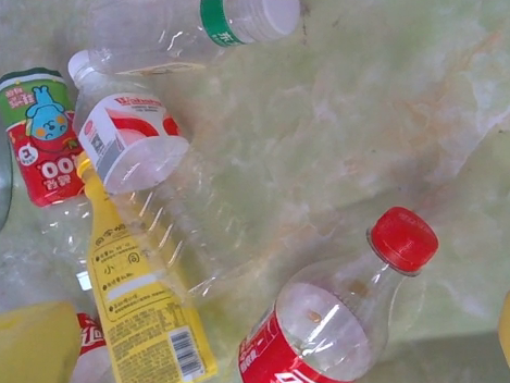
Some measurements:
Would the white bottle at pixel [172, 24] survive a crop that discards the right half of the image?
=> yes
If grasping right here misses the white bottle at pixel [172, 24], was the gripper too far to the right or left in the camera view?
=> right
